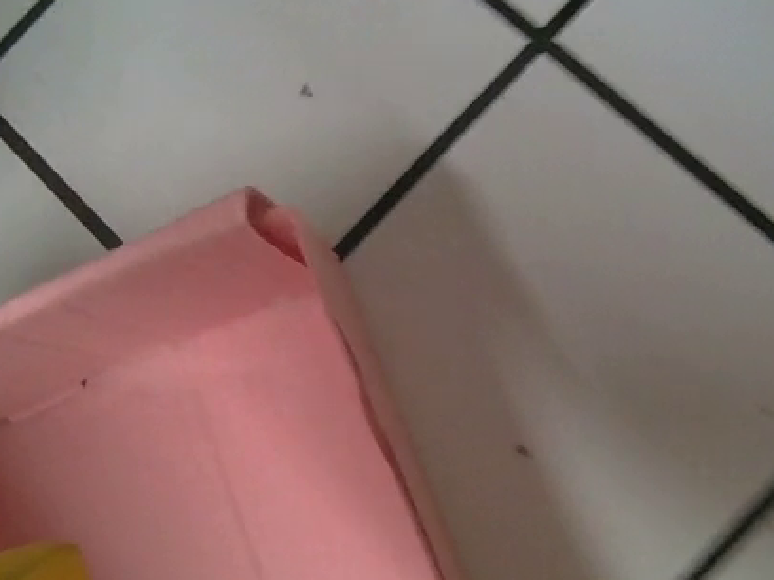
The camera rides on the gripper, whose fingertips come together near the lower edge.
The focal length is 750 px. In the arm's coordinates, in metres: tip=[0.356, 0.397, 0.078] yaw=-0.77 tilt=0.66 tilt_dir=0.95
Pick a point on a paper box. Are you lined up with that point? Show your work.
Paper box: at (181, 484)
Where the gripper would land, going straight down: (475, 523)
Gap right in the image ≈ -0.064 m
Gap up in the image ≈ 0.008 m
Image right, in the arm's axes = (cos(yaw), sin(yaw)) = (cos(-0.77), sin(-0.77)) = (0.718, -0.696)
Image up, in the arm's axes = (-sin(yaw), cos(yaw)) = (0.696, 0.718)
Move = gap right · image right + gap up · image up = -0.064 · (0.718, -0.696) + 0.008 · (0.696, 0.718) = (-0.040, 0.050) m
Target = tip + move = (0.356, 0.397) + (-0.040, 0.050) = (0.316, 0.447) m
Length of the move = √((-0.040)² + 0.050²) = 0.064 m
Lined up (within 0.02 m)? 0.064 ≥ 0.02, so no
